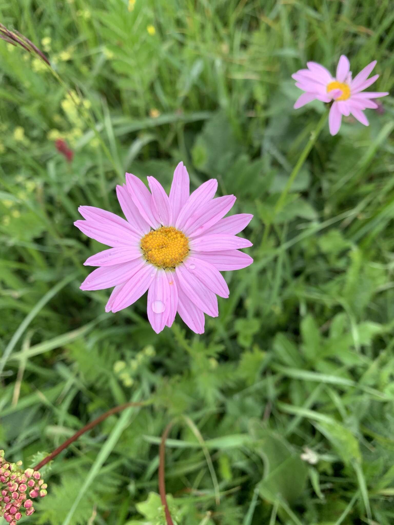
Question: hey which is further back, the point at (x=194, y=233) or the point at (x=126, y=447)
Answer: the point at (x=126, y=447)

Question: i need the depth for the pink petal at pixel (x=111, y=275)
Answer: ~15.8cm

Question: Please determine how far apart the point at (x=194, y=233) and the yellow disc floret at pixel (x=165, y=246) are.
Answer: ~1.2cm

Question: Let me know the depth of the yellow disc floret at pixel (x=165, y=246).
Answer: ~16.6cm

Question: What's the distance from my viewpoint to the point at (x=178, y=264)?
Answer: ~16.6cm

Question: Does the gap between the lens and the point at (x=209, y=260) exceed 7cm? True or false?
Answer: true

